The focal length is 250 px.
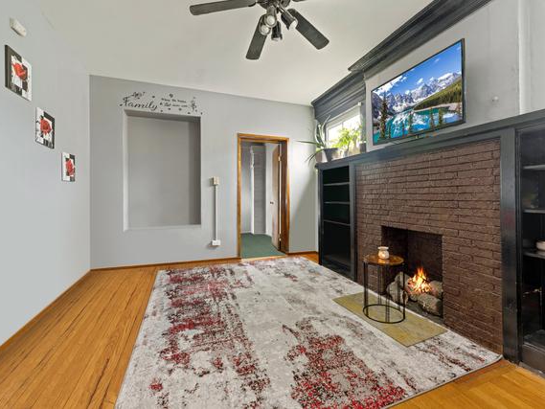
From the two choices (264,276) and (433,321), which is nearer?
(433,321)

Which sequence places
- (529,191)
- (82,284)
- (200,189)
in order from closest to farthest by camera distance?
1. (529,191)
2. (82,284)
3. (200,189)

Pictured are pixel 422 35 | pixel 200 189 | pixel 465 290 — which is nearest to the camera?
pixel 465 290

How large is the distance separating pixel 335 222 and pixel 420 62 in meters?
2.06

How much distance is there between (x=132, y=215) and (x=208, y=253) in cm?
142

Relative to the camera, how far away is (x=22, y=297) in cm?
210

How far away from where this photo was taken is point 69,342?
1.95 metres

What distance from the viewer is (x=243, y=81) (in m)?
3.89

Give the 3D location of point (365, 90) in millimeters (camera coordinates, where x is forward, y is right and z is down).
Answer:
(3446, 1299, -1584)

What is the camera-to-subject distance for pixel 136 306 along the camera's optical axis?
8.33 ft

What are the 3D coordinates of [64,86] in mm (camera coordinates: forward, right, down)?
(2945, -2304, -1313)

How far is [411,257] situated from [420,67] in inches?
74.1

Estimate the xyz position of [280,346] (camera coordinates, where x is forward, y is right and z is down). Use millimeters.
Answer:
(1746, 58, 979)

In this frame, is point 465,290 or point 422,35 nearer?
point 465,290

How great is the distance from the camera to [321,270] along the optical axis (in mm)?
3507

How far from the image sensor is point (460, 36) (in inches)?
84.5

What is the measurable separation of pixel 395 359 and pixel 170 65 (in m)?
4.03

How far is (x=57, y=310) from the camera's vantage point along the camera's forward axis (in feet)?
8.21

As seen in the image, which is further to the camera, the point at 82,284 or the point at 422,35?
the point at 82,284

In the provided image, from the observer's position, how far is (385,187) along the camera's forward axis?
258cm

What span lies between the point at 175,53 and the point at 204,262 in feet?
9.78

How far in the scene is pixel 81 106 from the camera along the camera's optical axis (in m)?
3.48

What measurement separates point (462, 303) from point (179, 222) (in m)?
4.13
